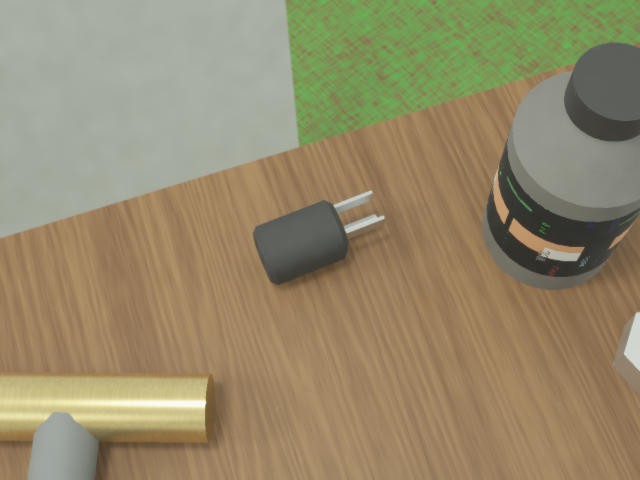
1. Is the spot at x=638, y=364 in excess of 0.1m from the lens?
yes
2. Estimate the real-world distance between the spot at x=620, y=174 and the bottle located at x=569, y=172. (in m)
It comes to 0.017m.
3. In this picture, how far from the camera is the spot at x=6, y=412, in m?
Looks like 0.342m.
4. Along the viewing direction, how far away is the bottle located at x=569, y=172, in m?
0.307m.
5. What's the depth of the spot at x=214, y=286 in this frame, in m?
Roughly 0.388m from the viewpoint.
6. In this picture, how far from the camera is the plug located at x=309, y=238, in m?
About 0.366m.
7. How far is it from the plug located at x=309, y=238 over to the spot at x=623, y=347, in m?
About 0.133m apart.
